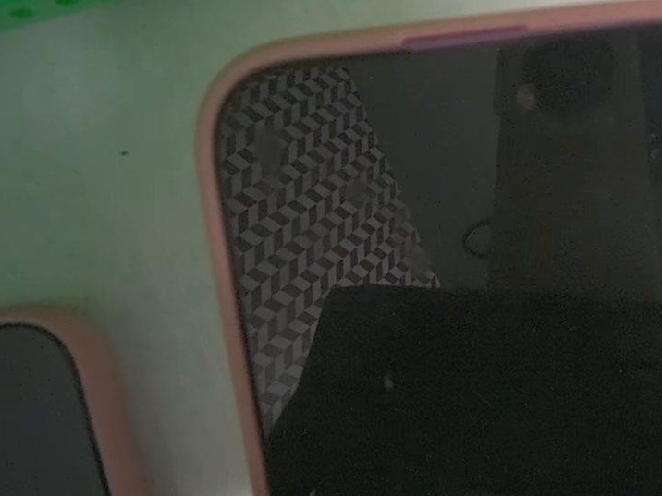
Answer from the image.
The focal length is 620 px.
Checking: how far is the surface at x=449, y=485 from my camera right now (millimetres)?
Roughly 97 mm.
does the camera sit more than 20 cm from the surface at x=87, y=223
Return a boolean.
False
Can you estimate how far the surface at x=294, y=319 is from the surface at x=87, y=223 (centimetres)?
approx 6.2 cm
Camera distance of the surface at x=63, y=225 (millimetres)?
The camera is 142 mm from the surface at x=63, y=225.
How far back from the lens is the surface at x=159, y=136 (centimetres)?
Around 14.1 cm.
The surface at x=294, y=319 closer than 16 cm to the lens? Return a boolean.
True
